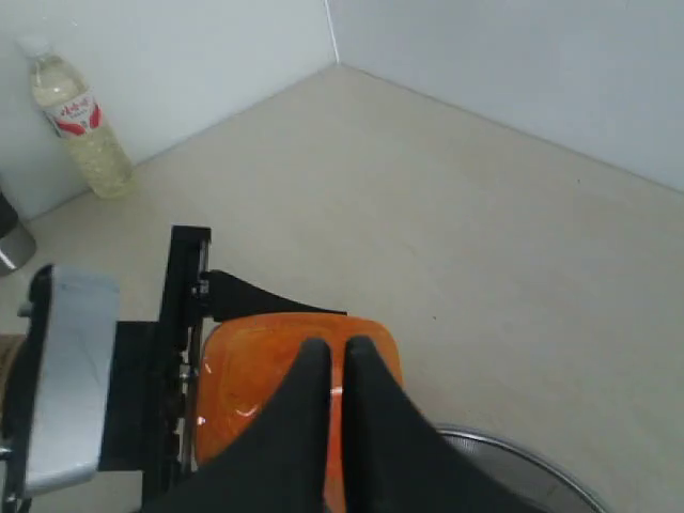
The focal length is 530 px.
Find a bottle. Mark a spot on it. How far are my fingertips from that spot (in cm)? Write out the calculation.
Where the fingertips would meet: pixel (337, 372), depth ≈ 12.0 cm
Bottle: pixel (65, 98), depth ≈ 62.7 cm
Ahead = object depth - fingertip depth = 62.7 - 12.0 = 50.7 cm
Right of the fingertips ≈ -32.3 cm
Down from the fingertips ≈ -19.0 cm
Total distance = √(ahead² + right² + down²) = √(50.7² + (-32.3)² + (-19.0)²) = 63.0 cm
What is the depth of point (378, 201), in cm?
61.2
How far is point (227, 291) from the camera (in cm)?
25.9
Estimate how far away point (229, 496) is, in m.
0.060
